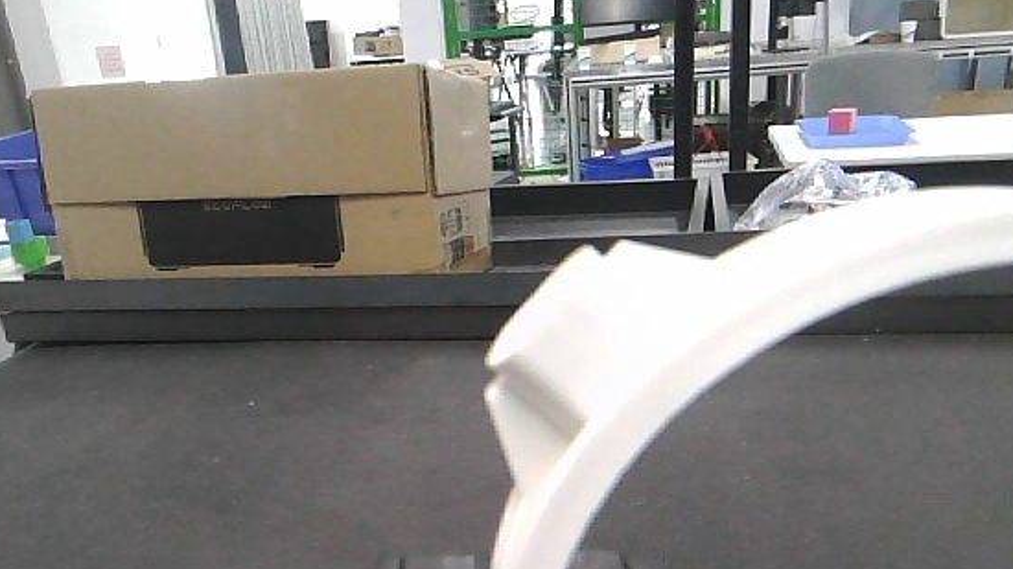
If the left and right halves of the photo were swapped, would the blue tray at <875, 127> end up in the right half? no
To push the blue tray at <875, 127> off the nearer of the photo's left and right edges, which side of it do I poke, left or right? left
